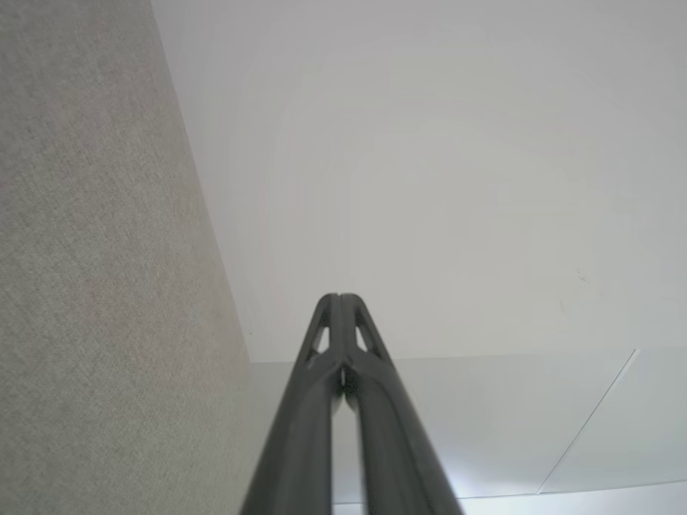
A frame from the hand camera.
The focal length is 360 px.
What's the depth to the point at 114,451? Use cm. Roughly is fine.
22 cm

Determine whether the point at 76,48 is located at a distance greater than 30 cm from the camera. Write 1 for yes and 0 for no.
0

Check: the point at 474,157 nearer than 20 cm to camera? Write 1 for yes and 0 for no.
0

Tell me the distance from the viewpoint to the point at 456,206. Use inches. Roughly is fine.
24 in

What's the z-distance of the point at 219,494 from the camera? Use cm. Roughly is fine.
41 cm

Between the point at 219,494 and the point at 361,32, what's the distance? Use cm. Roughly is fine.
58 cm

